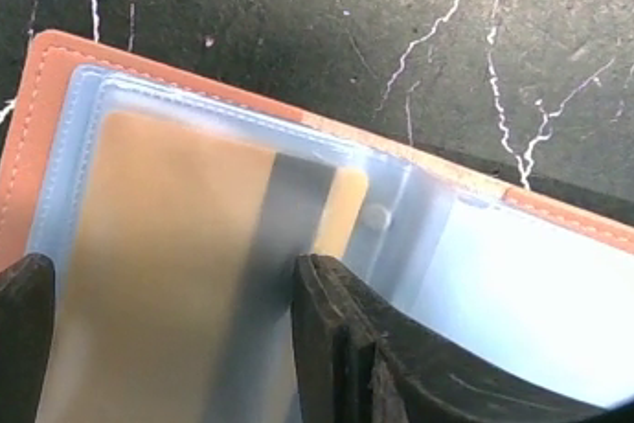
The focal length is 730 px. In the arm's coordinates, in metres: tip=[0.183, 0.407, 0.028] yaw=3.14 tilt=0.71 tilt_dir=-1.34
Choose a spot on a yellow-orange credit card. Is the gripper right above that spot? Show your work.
Yellow-orange credit card: pixel (158, 293)
Going straight down, the gripper lands at: (174, 267)
Gap right in the image ~ -0.004 m
Gap up in the image ~ -0.006 m
Image right, in the arm's axes = (cos(yaw), sin(yaw)) = (cos(3.14), sin(3.14)) = (-1.000, 0.002)
Image up, in the arm's axes = (-sin(yaw), cos(yaw)) = (-0.002, -1.000)
Move = gap right * image right + gap up * image up = -0.004 * (-1.000, 0.002) + (-0.006) * (-0.002, -1.000) = (0.004, 0.006) m
New position = tip + move = (0.183, 0.407) + (0.004, 0.006) = (0.187, 0.413) m
Length of the move = sqrt(0.004**2 + 0.006**2) = 0.007 m
Lined up (within 0.02 m)? 0.007 < 0.02, so yes
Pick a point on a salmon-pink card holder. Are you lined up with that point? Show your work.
Salmon-pink card holder: pixel (50, 68)
Going straight down, the gripper lands at: (174, 267)
Gap right in the image ~ -0.028 m
Gap up in the image ~ 0.040 m
Image right, in the arm's axes = (cos(yaw), sin(yaw)) = (cos(3.14), sin(3.14)) = (-1.000, 0.002)
Image up, in the arm's axes = (-sin(yaw), cos(yaw)) = (-0.002, -1.000)
Move = gap right * image right + gap up * image up = -0.028 * (-1.000, 0.002) + 0.040 * (-0.002, -1.000) = (0.028, -0.040) m
New position = tip + move = (0.183, 0.407) + (0.028, -0.040) = (0.211, 0.367) m
Length of the move = sqrt(0.028**2 + (-0.040)**2) = 0.049 m
Lined up (within 0.02 m)? 0.049 >= 0.02, so no
